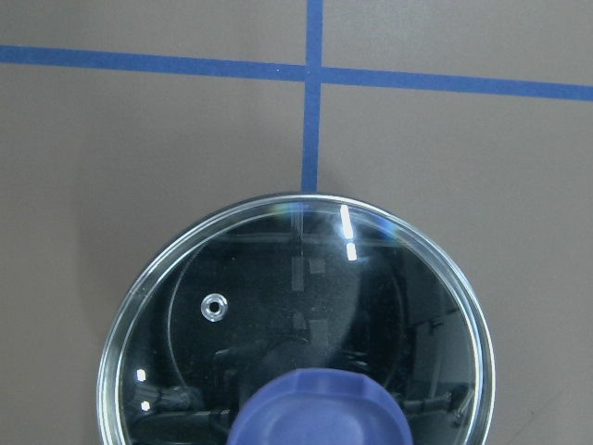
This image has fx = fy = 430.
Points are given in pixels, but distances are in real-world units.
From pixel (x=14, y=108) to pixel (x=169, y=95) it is 8.9 cm.
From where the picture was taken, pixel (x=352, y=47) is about 26.8 cm away.
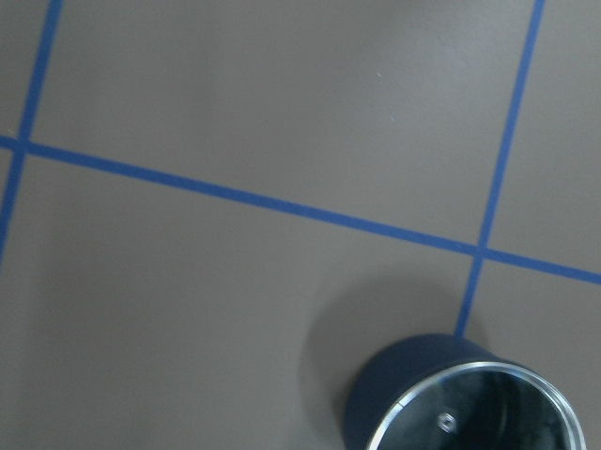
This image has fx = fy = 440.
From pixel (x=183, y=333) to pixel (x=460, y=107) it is 31.4 cm.
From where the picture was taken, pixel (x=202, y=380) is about 37.6 cm away.
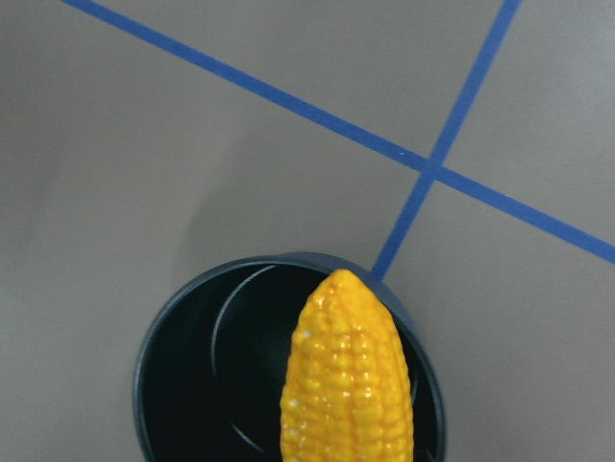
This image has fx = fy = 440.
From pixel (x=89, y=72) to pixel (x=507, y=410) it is 39.1 cm.
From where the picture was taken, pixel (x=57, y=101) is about 34.9 cm away.
